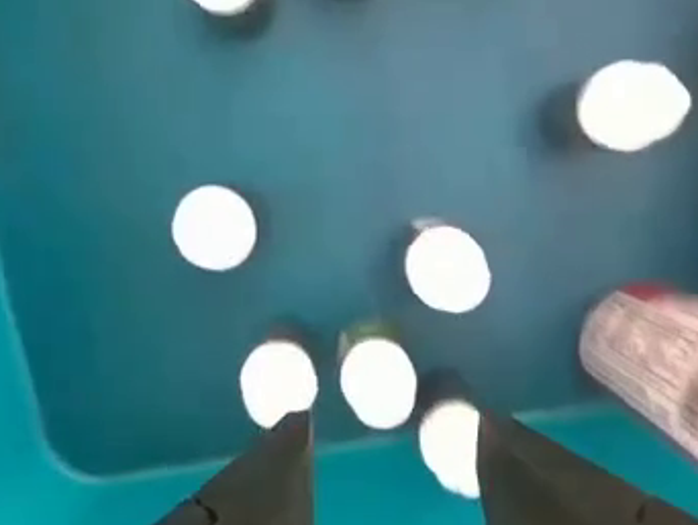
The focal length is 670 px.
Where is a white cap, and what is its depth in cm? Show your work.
Pixel: (631, 105)
Opposite edges: (583, 128), (678, 80)
Size in the image = √((678 − 583)² + (128 − 80)²) = 106 px
True size ≈ 2.3 cm
Depth = focal length × true size / size in the image = 670 × 2.3 / 106 = 14.5 cm
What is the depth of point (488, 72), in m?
0.178
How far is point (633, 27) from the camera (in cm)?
17.5
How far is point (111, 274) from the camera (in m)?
0.190
